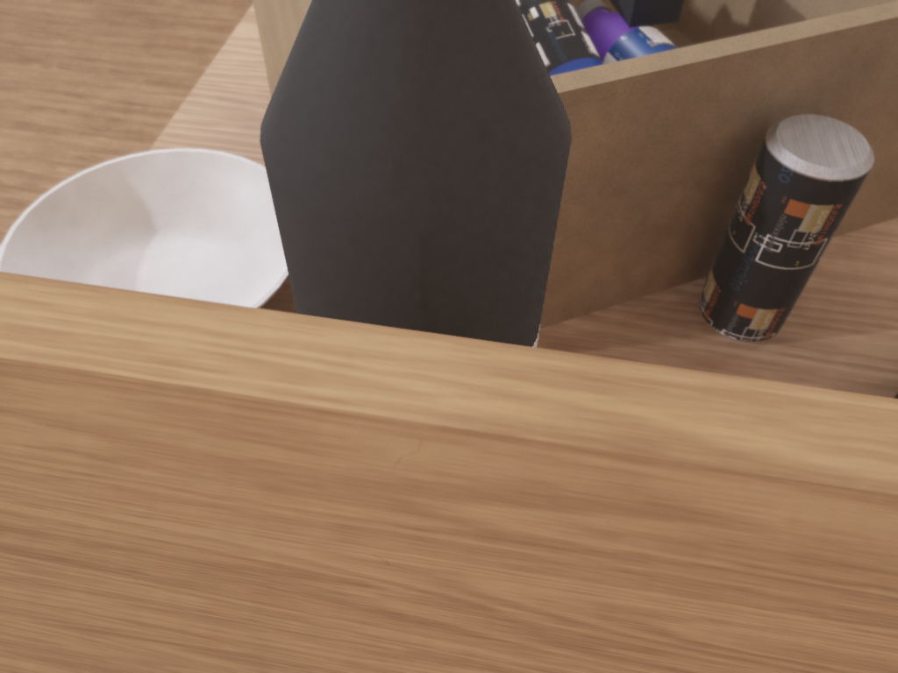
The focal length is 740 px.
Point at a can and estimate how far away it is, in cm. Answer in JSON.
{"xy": [783, 223], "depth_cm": 38.8}
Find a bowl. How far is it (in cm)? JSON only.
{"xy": [157, 229], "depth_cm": 51.4}
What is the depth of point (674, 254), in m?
0.465
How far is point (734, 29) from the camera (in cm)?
63.5
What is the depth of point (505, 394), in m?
0.132
